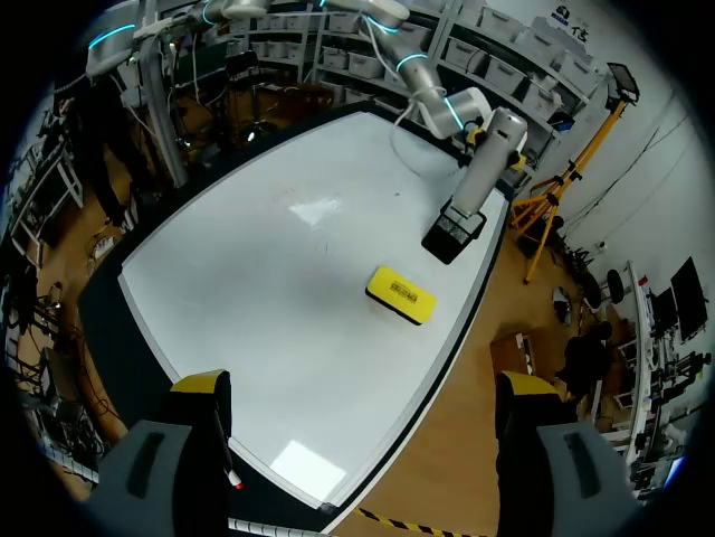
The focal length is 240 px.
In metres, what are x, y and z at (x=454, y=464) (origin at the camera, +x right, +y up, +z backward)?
(0.478, -1.008, -0.871)

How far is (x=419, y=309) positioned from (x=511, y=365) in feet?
3.540

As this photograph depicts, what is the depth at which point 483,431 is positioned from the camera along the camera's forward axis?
978 millimetres

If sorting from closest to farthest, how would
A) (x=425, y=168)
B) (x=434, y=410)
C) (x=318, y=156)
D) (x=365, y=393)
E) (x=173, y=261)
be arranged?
(x=365, y=393) < (x=173, y=261) < (x=318, y=156) < (x=425, y=168) < (x=434, y=410)

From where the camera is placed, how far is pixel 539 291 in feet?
5.008

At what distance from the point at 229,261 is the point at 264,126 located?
195.4 cm

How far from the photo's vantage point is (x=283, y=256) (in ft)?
1.252

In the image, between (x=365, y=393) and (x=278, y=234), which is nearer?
(x=365, y=393)

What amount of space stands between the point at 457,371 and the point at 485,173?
1.128 meters

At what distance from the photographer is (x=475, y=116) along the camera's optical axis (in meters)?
0.402

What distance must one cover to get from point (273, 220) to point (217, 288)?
6.36 inches

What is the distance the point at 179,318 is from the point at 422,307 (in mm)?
399

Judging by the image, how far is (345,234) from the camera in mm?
427

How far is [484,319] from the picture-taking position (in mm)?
1305

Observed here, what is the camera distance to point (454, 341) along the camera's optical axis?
369 mm

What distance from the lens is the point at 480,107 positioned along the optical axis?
0.382m

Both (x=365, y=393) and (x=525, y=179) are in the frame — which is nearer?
(x=365, y=393)

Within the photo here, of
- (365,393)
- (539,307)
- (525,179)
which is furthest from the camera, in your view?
(525,179)

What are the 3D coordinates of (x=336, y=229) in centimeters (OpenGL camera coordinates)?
(-4.9, 8.1, -42.8)

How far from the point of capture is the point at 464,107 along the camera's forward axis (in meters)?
0.395

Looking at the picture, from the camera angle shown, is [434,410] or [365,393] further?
[434,410]

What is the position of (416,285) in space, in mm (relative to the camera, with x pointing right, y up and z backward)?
(85, -19, -374)

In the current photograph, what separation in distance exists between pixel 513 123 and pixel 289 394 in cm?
46.9
